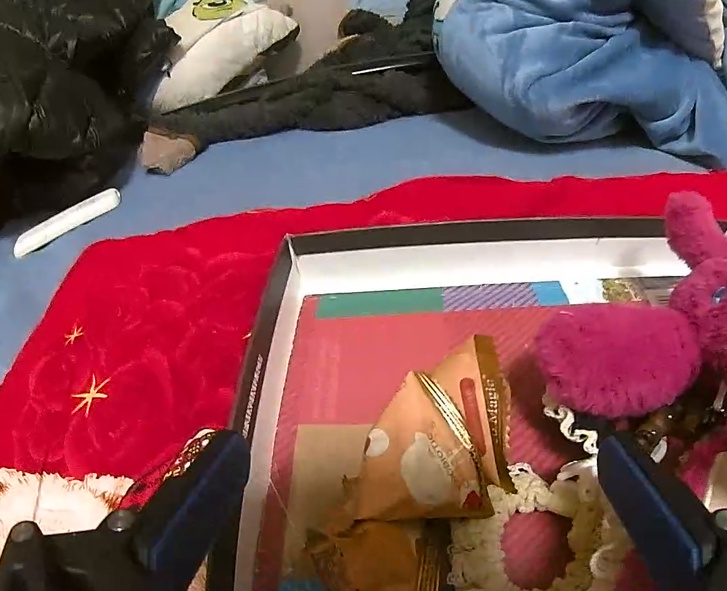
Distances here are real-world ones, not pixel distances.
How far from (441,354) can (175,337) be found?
159 millimetres

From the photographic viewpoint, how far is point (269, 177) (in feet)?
1.437

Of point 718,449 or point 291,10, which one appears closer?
point 718,449

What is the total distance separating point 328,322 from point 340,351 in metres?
0.023

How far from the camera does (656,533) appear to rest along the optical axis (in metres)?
0.059

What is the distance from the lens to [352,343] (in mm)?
216

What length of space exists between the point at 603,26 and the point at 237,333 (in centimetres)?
50.6

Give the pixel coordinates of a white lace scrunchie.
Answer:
[530,542]

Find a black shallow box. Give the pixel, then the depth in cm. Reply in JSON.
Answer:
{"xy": [261, 359], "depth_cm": 18.6}

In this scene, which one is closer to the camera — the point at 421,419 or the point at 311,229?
the point at 421,419

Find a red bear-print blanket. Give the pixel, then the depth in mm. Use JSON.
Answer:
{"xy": [139, 345], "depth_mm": 234}

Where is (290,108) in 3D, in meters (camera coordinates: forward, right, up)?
(0.542, -0.111, 0.264)

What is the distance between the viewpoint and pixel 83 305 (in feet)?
0.903

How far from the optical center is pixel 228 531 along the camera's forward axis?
124 mm

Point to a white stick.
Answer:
(64,220)

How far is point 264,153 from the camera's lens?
19.73 inches

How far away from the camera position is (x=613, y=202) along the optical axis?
0.934 feet

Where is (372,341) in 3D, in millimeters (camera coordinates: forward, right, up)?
(214, 5, -24)

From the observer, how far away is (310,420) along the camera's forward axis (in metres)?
0.184

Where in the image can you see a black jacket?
(31, 90)

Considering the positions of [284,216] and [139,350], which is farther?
[284,216]

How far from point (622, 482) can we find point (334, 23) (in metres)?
0.930

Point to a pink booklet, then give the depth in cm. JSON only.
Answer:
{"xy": [355, 359], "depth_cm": 20.8}
